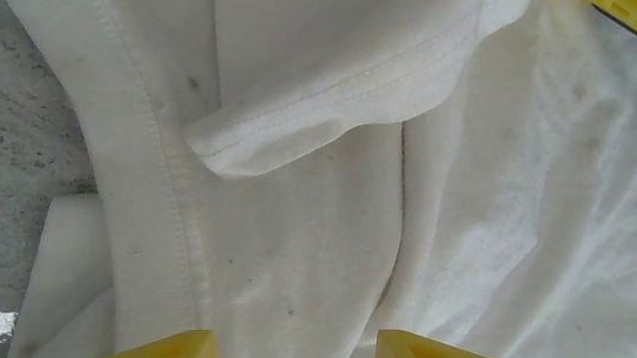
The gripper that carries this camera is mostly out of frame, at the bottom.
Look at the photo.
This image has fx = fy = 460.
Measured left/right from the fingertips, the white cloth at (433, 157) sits 48 millimetres right.
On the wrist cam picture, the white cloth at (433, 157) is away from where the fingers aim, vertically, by 10 millimetres up.
